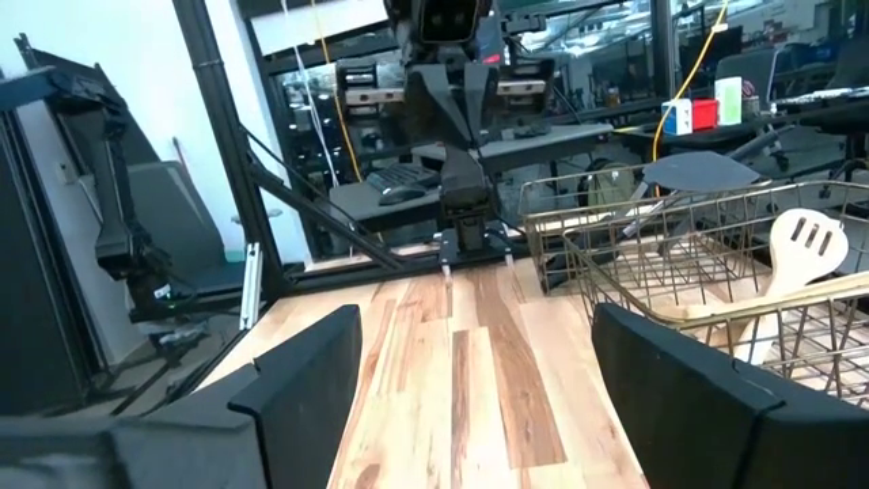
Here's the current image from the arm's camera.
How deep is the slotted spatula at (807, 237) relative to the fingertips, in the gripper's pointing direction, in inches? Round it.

11

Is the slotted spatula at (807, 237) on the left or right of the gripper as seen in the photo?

right

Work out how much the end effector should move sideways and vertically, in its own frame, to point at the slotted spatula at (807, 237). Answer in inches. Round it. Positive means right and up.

13, -3

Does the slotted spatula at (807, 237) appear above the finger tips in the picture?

yes

